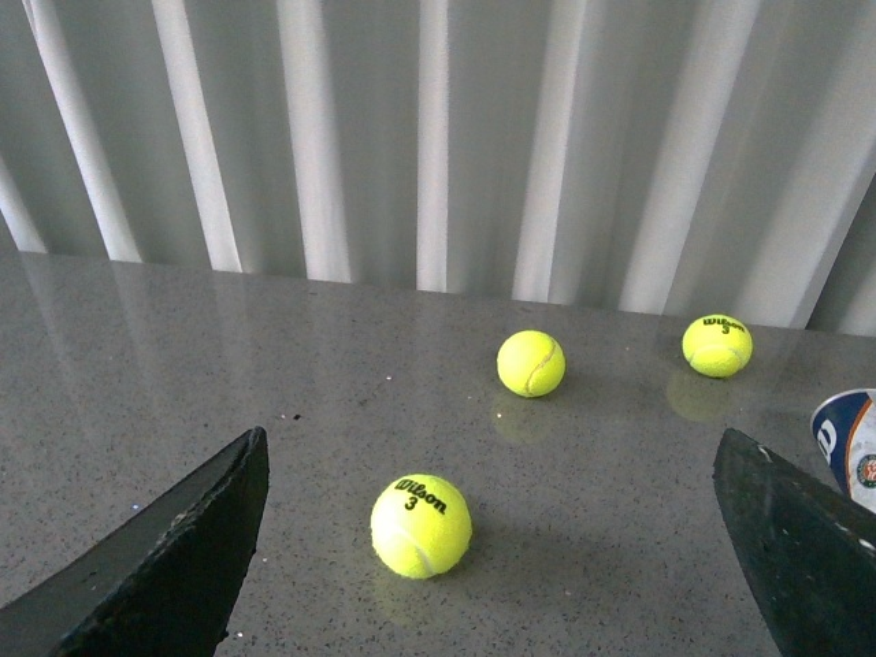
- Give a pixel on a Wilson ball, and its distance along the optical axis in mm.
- 420,523, 344 mm
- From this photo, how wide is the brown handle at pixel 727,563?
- Not in frame
